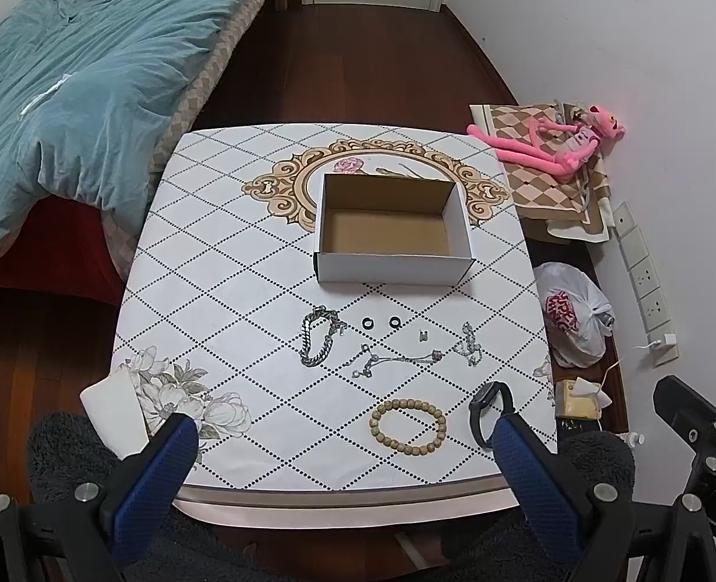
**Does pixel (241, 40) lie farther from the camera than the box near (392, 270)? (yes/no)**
yes

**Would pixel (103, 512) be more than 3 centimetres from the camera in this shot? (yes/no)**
yes

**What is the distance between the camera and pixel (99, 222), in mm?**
The distance from the camera to pixel (99, 222) is 480 millimetres.

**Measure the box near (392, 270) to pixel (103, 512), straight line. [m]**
The vector from the box near (392, 270) to pixel (103, 512) has a length of 0.383 metres.

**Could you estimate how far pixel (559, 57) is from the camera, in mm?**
From the viewpoint of this photo, pixel (559, 57) is 930 millimetres away.

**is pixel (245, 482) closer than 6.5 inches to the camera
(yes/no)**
no

